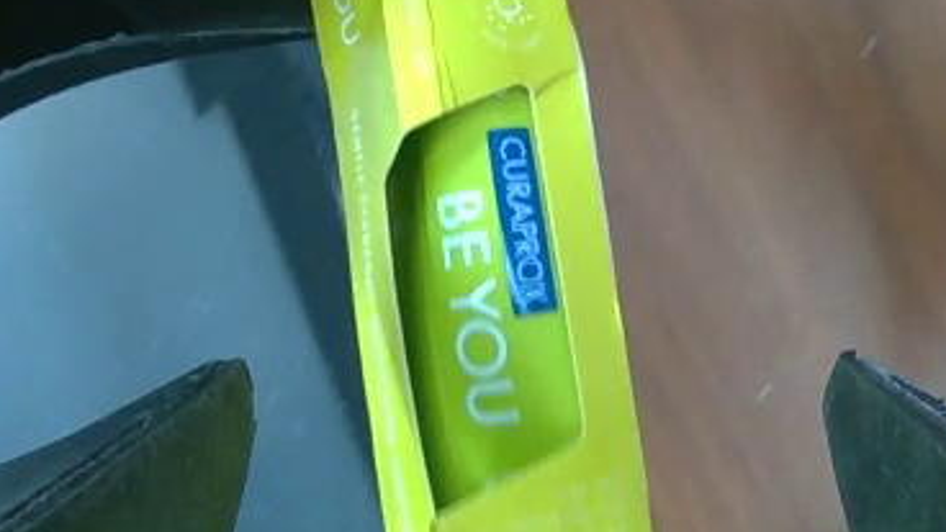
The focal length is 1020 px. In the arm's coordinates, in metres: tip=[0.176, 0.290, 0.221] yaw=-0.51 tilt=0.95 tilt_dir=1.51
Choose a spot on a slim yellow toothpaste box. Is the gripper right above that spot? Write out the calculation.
Slim yellow toothpaste box: pixel (489, 327)
Going straight down, the gripper lands at: (615, 347)
Gap right in the image ≈ -0.020 m
Gap up in the image ≈ 0.003 m
Image right, in the arm's axes = (cos(yaw), sin(yaw)) = (cos(-0.51), sin(-0.51)) = (0.873, -0.488)
Image up, in the arm's axes = (-sin(yaw), cos(yaw)) = (0.488, 0.873)
Move = gap right × image right + gap up × image up = -0.020 × (0.873, -0.488) + 0.003 × (0.488, 0.873) = (-0.016, 0.012) m
Goal = tip + move = (0.176, 0.290) + (-0.016, 0.012) = (0.160, 0.302) m
Distance to move = √((-0.016)² + 0.012²) = 0.02000 m
Lined up (within 0.02 m)? 0.02000 ≥ 0.02, so no
